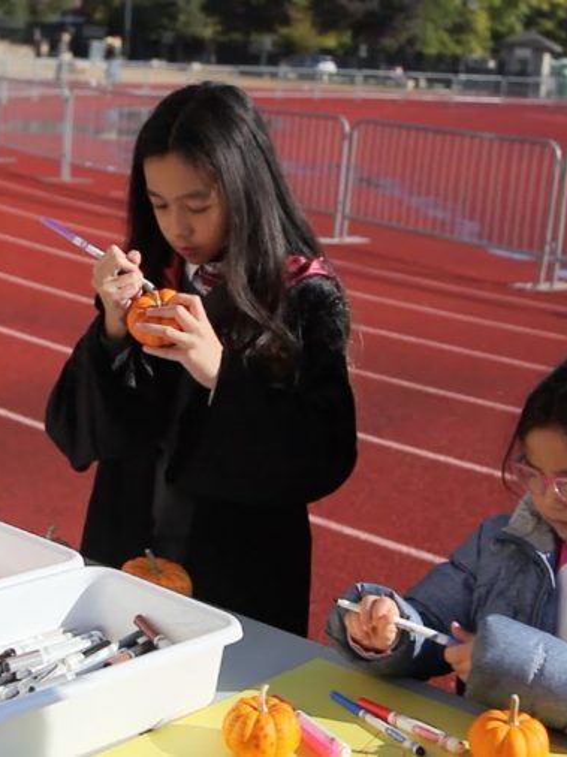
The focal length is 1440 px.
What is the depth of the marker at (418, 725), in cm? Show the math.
Opposite edges: (355, 700), (468, 752)
Actual size across the line of sight ≈ 16.5 cm
Apparent size = √((468 - 355)² + (752 - 700)²) = 124 px
Depth = focal length × actual size / apparent size = 1440 × 16.5 / 124 = 191.6 cm
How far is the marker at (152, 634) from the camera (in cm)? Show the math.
Opposite edges: (134, 616), (165, 647)
Actual size across the line of sight ≈ 6.2 cm
Apparent size = √((165 - 134)² + (647 - 616)²) = 44 px
Depth = focal length × actual size / apparent size = 1440 × 6.2 / 44 = 202.9 cm
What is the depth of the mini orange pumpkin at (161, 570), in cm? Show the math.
Opposite edges: (123, 563), (193, 590)
Actual size across the line of sight ≈ 12.1 cm
Apparent size = √((193 - 123)² + (590 - 563)²) = 75 px
Depth = focal length × actual size / apparent size = 1440 × 12.1 / 75 = 232.3 cm
